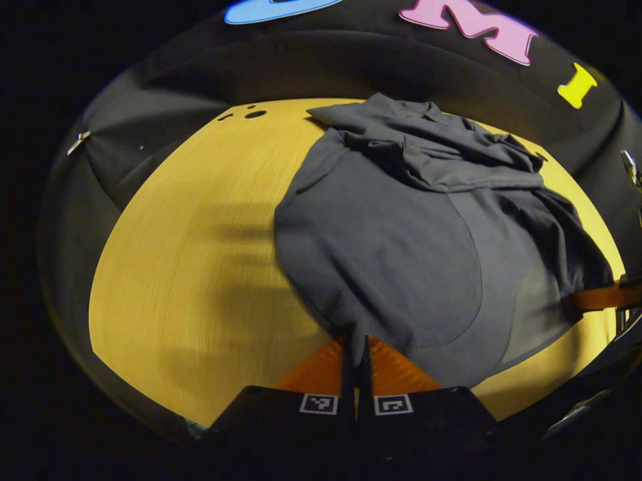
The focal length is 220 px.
depth of the surface at (264, 116)
A: 27.5 cm B: 18.1 cm C: 41.9 cm D: 11.9 cm
Answer: C: 41.9 cm
Give the depth of the surface at (530, 281) relative to the camera.
A: 15.1 cm B: 9.3 cm
Answer: A: 15.1 cm
Along the viewing direction, how far away is the surface at (239, 264)?
A: 9.9 cm B: 78.4 cm C: 19.8 cm D: 39.4 cm
Answer: C: 19.8 cm
From the camera's point of view, which is nearer: the surface at (463, 192) or the surface at (481, 371)?
A: the surface at (463, 192) B: the surface at (481, 371)
Answer: B: the surface at (481, 371)
What's the range from the camera to the surface at (378, 301)?
A: 15.9 cm B: 30.8 cm
Answer: A: 15.9 cm
Estimate how far from the lens the surface at (384, 290) is.
A: 16.8 cm B: 7.5 cm C: 11.3 cm
Answer: A: 16.8 cm
Could you tell me how far apart the surface at (463, 192) and the surface at (264, 116) really are?
A: 46.1 cm B: 23.6 cm
Answer: A: 46.1 cm
